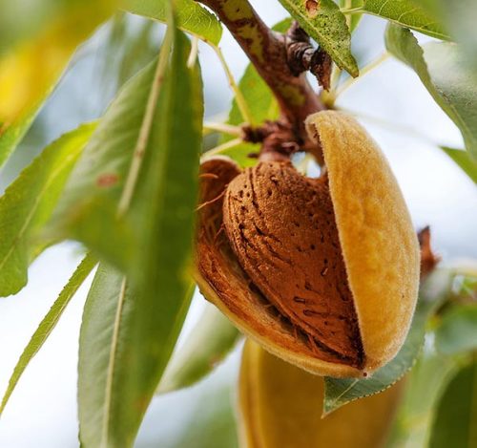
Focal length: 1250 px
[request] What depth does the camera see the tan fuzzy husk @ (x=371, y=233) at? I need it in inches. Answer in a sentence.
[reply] The tan fuzzy husk @ (x=371, y=233) lies at roughly 7 in from the camera.
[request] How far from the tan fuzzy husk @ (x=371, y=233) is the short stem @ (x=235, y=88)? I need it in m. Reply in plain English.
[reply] Straight-line distance, the short stem @ (x=235, y=88) to the tan fuzzy husk @ (x=371, y=233): 0.05 m.
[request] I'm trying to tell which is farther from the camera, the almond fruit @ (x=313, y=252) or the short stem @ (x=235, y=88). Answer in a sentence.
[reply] Of the pair the almond fruit @ (x=313, y=252) and the short stem @ (x=235, y=88), the one farther out is the short stem.
